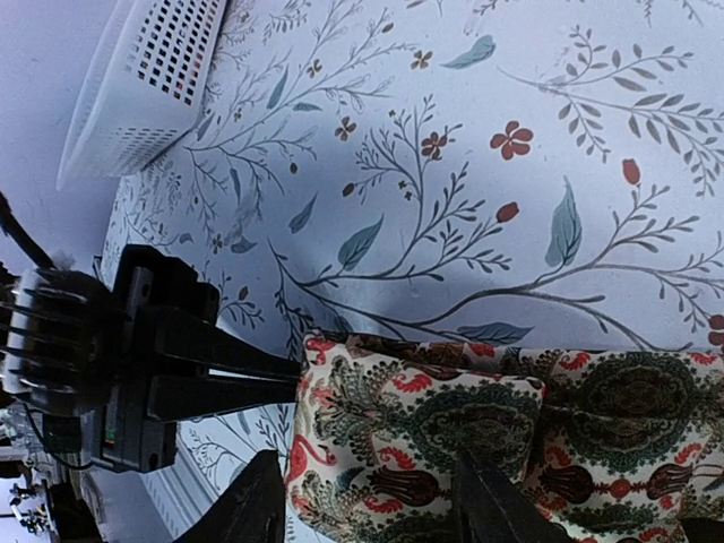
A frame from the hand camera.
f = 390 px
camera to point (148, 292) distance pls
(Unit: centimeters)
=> 15.7
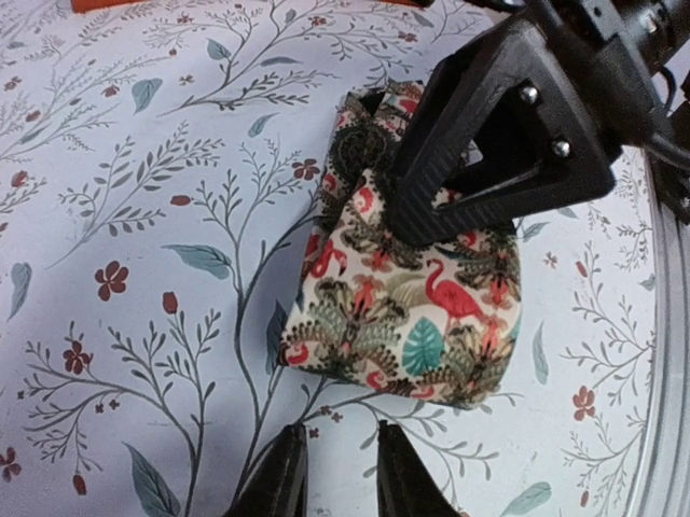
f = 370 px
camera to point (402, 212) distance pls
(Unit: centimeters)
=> 12.0
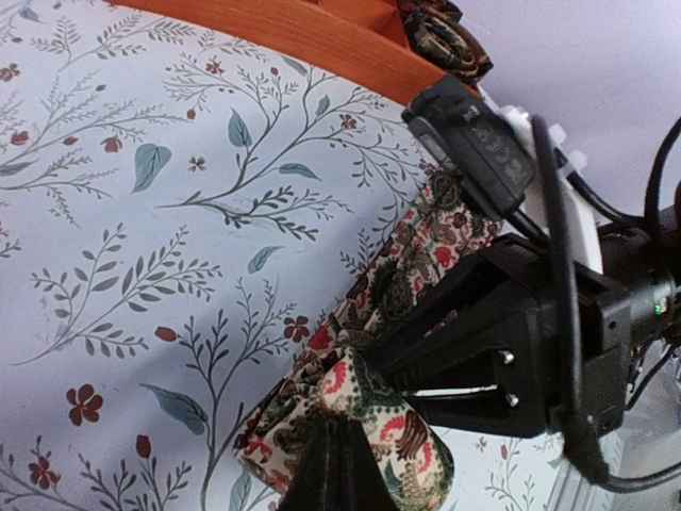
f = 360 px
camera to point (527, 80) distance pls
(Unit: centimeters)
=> 45.6
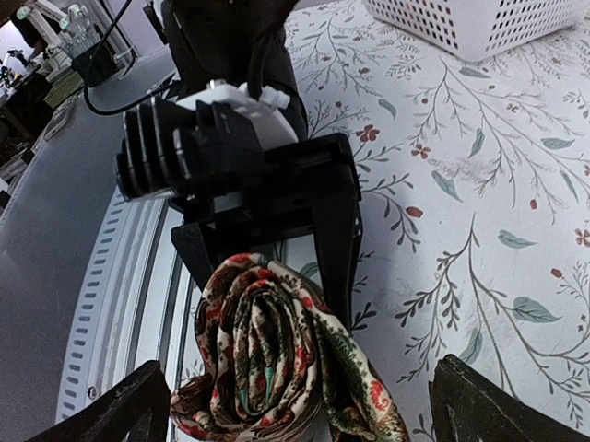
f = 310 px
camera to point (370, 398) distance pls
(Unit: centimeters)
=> 8.8
